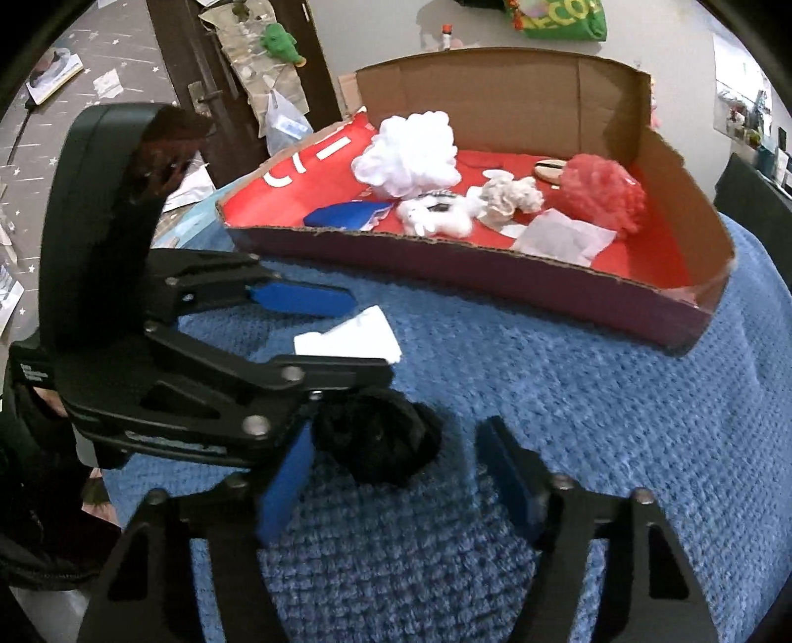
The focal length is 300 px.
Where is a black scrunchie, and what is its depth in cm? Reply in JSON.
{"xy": [378, 436], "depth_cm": 10.0}
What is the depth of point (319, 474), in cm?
12.0
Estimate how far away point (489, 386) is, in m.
0.13
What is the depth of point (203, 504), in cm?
6.0
